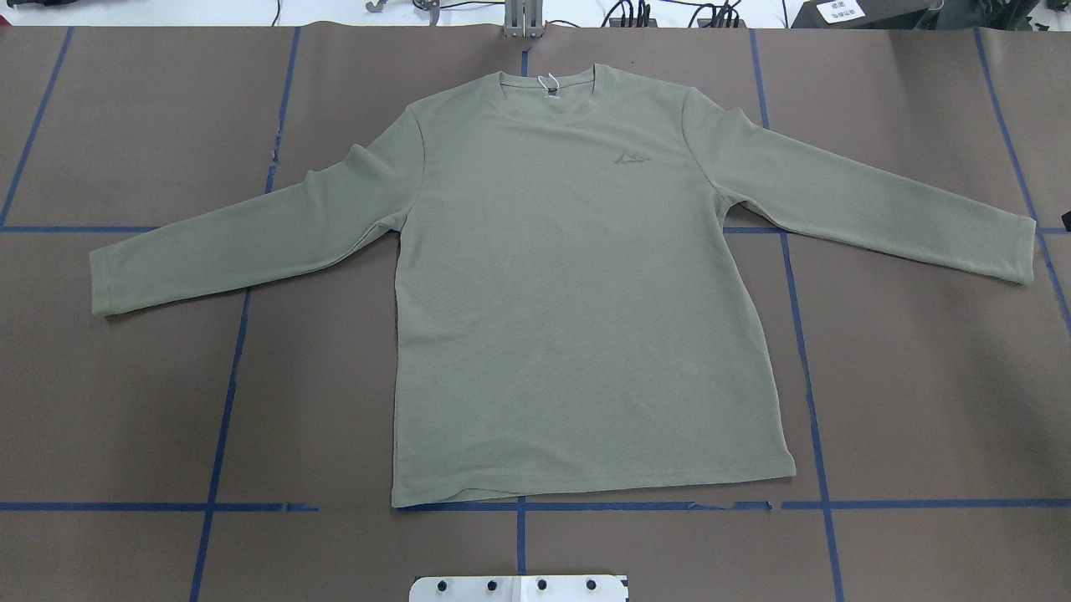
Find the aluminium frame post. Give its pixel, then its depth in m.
(522, 18), 0.992 m
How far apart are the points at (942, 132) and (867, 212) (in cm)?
22.5
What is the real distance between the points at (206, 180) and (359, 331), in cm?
37.1
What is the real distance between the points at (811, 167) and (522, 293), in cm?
51.1
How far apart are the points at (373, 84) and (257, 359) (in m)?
0.490
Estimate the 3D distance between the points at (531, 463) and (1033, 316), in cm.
76.5
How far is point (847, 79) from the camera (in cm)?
101.1
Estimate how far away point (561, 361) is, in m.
0.824
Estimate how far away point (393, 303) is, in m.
0.847
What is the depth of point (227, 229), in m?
0.891
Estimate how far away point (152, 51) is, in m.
1.019
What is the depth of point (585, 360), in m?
0.824
